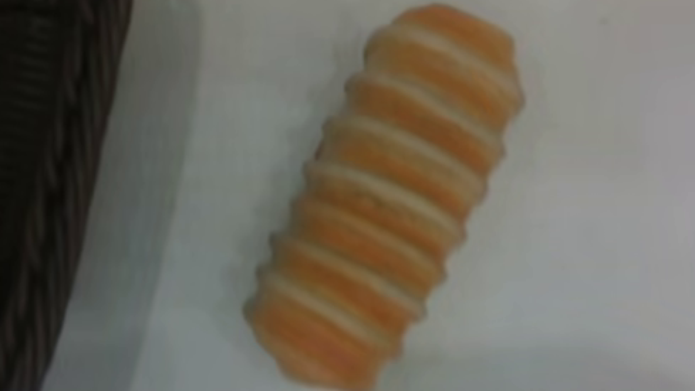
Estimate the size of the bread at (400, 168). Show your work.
Physical size ≈ 14.4 cm
Edges: (302, 381), (471, 16)
Size in pixels = √((471 - 302)² + (381 - 16)²) = 402 px
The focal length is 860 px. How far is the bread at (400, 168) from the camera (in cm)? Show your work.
Depth = focal length × physical size / size in pixels = 860 × 14.4 / 402 = 30.8 cm
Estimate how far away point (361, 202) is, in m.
0.294
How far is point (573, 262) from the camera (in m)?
0.329
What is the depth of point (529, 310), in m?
0.328
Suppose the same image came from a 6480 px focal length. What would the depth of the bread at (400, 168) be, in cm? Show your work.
Depth = focal length × physical size / size in pixels = 6480 × 14.4 / 402 = 232.1 cm
